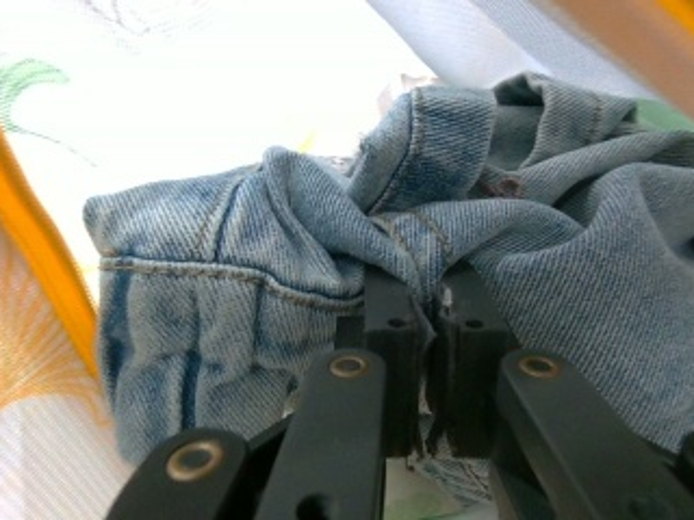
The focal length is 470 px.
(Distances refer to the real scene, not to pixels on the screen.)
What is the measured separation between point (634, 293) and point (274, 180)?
0.077 meters

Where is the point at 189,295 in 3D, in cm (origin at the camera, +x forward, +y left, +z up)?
(9.8, 3.2, -0.7)

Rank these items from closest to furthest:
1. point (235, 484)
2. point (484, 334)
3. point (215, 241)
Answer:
point (235, 484) < point (484, 334) < point (215, 241)

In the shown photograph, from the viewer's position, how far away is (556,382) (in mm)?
66

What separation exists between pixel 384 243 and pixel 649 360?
0.191 ft

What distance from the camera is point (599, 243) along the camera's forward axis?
0.089 metres

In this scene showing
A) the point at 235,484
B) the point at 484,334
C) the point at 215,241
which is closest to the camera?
the point at 235,484

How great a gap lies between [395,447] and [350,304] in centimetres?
2.9

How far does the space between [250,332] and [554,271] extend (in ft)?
0.204

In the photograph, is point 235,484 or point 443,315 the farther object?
point 443,315

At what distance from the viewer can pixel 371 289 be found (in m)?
0.091

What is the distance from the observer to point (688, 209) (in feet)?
0.340

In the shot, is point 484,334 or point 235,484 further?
point 484,334

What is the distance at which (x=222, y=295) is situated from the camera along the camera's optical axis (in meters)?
0.096

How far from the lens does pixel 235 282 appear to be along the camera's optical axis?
9.5 centimetres

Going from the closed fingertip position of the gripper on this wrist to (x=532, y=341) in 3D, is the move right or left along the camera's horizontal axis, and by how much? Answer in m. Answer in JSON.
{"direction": "right", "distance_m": 0.021}

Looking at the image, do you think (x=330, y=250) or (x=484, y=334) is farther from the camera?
(x=330, y=250)

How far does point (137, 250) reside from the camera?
0.098 metres

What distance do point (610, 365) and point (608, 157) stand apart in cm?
5.2

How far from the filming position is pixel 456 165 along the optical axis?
0.101 meters

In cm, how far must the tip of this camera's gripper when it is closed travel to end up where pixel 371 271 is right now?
2.0

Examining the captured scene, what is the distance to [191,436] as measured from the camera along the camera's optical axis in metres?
0.062

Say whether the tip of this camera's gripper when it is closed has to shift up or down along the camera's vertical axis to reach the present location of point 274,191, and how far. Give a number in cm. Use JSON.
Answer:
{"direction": "up", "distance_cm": 2.2}

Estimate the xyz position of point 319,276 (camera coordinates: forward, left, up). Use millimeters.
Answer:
(96, 5, -3)

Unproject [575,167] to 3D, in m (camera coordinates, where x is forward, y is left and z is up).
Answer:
(0.108, -0.054, 0.022)

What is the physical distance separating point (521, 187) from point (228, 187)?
66 millimetres

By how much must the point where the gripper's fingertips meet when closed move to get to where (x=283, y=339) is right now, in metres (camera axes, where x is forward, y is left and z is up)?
(-0.014, 0.030, -0.009)
